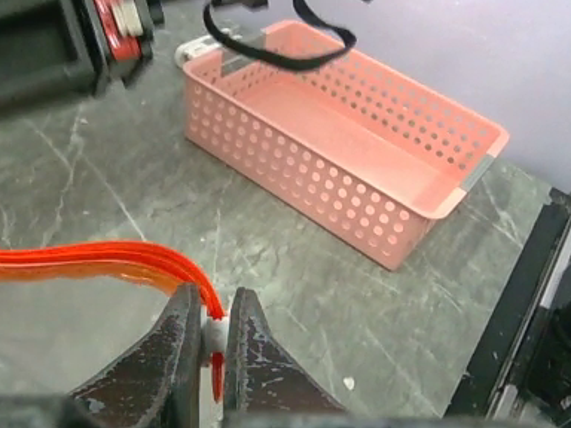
Along the viewing direction, how far away is the surface at (391, 180) (inches)? No need to be exact.
Answer: 26 inches
Along the viewing direction, how far away is the surface at (295, 347) (inches)? No need to be exact.
Answer: 18 inches
Along the viewing direction, how far away is the surface at (165, 128) (inches)? No need to be exact.
Answer: 25 inches
Along the viewing direction, how far away is the surface at (519, 302) (inches)? No need to be exact.
Answer: 23 inches
Along the viewing direction, how far away is the surface at (313, 115) (inches)? No need to be exact.
Answer: 28 inches
Along the viewing direction, how far away is the surface at (482, 263) (inches)? No need to be exact.
Answer: 24 inches
How far is the surface at (384, 225) from where the picture was taken (inches)? No need to be exact.
Answer: 21 inches
How far is the surface at (295, 347) located from the surface at (391, 180) (inches)? No need to be exact.
Answer: 10 inches
